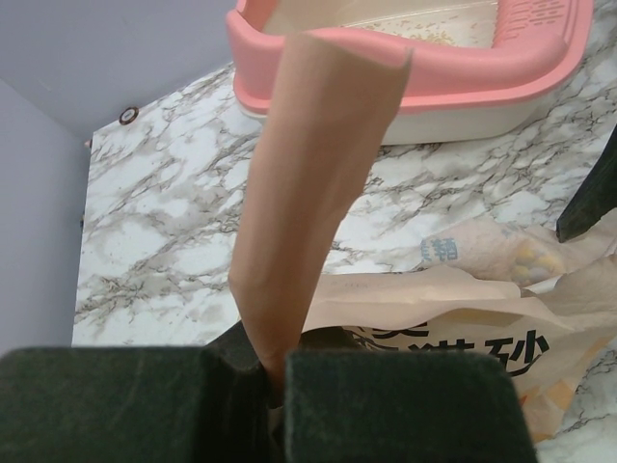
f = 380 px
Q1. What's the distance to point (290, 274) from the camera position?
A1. 0.069 m

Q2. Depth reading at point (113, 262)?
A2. 0.512 m

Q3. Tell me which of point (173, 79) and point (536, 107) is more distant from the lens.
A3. point (173, 79)

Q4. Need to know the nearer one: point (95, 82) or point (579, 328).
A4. point (579, 328)

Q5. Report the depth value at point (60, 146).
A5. 0.644 m

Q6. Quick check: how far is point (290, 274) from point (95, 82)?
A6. 0.707 m

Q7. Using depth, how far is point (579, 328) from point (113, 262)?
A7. 0.522 m

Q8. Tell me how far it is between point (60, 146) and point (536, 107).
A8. 0.711 m

